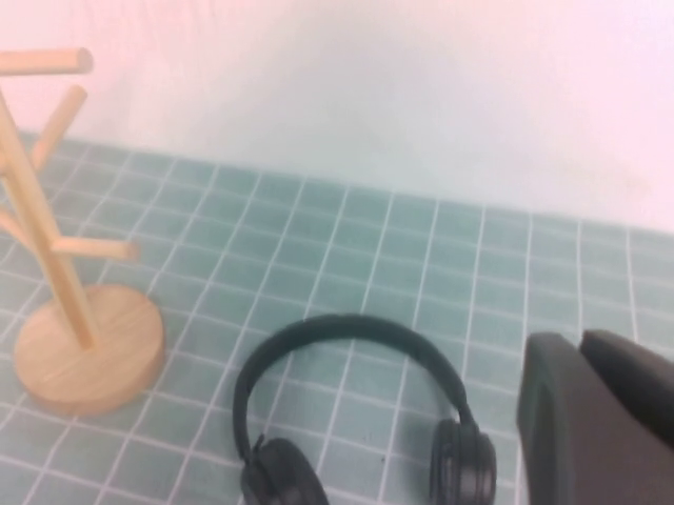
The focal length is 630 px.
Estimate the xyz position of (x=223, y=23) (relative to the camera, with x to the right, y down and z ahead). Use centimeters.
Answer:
(-10.0, -22.6, 61.1)

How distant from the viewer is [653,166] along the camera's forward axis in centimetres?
63.0

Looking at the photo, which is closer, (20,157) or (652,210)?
(20,157)

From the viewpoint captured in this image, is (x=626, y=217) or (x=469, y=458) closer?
(x=469, y=458)

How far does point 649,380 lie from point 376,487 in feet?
1.35

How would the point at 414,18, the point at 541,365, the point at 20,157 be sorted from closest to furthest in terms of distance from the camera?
the point at 541,365 < the point at 20,157 < the point at 414,18

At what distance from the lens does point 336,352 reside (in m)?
0.55

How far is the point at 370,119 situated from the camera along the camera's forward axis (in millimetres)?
653

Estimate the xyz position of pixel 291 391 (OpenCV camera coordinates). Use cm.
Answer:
(-3.1, 10.9, 52.3)

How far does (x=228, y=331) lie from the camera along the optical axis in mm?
562

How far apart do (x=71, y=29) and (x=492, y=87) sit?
42.4 cm

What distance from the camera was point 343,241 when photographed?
0.65 metres

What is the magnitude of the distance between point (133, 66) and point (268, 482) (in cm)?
46.1

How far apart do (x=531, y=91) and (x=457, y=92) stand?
67mm

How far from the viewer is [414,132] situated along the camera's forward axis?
655 mm

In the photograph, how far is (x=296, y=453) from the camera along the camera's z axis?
42.6cm

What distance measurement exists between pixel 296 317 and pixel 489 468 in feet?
0.73

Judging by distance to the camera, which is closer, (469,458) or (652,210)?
(469,458)

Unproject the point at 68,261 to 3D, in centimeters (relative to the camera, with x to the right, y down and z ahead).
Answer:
(-18.6, 0.1, 46.0)

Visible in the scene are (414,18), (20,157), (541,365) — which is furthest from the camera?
(414,18)

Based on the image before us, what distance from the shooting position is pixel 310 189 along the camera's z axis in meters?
0.70

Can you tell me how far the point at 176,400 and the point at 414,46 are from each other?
0.38 metres

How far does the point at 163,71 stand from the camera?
663mm
